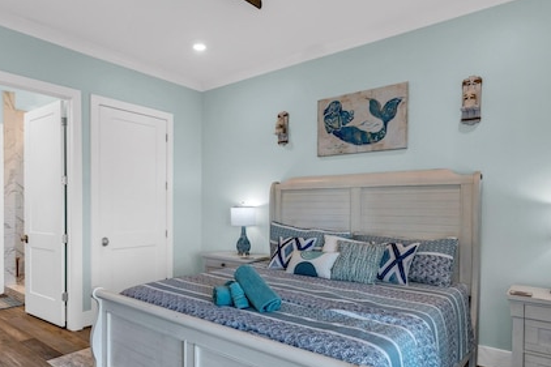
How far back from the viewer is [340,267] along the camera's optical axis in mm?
2862

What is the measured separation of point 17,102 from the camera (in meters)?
4.99

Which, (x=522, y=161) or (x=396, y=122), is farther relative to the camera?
(x=396, y=122)

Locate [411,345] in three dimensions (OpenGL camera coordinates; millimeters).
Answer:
(603, -728, -1729)

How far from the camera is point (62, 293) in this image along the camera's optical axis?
3.45 metres

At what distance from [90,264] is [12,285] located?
2040mm

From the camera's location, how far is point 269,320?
1.80 metres

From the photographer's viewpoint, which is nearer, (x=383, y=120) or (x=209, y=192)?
(x=383, y=120)

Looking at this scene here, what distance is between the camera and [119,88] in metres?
3.94

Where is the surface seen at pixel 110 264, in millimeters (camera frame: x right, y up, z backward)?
(-1707, -838, -3759)

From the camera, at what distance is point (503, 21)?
307 centimetres

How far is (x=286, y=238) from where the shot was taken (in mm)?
3618

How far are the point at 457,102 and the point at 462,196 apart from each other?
75 cm

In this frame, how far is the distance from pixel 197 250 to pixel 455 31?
348 centimetres

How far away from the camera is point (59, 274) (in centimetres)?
347

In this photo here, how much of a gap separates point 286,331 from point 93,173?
111 inches

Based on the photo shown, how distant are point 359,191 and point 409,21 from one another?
4.78ft

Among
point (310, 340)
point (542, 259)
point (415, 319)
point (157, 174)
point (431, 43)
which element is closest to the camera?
point (310, 340)

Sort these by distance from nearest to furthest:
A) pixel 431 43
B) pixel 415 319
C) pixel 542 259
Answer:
pixel 415 319, pixel 542 259, pixel 431 43

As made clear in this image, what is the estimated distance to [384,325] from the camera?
5.86 feet

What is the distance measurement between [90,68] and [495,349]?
423 centimetres

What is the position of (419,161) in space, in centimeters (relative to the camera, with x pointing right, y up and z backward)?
(119, 17, -335)

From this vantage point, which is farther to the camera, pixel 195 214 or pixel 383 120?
pixel 195 214
